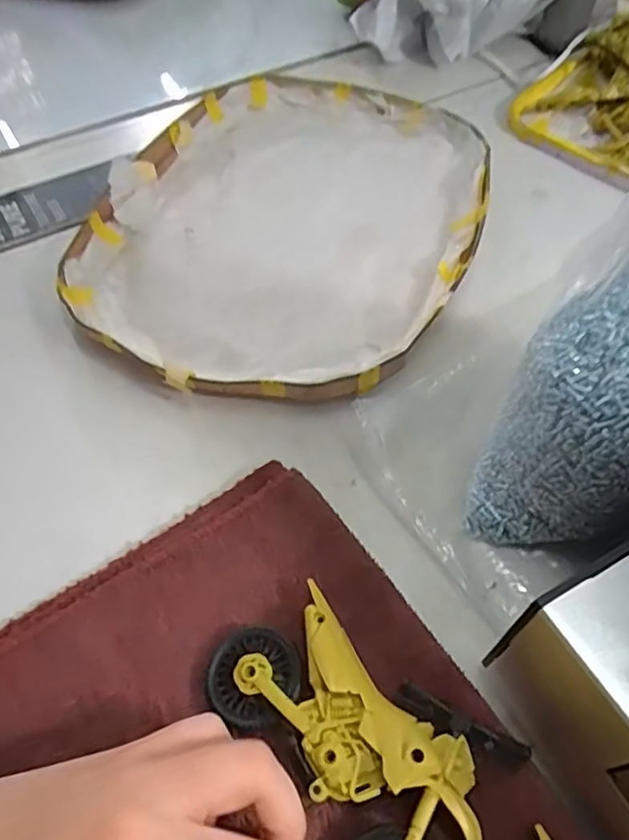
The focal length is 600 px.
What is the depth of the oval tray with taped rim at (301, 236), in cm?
40.4
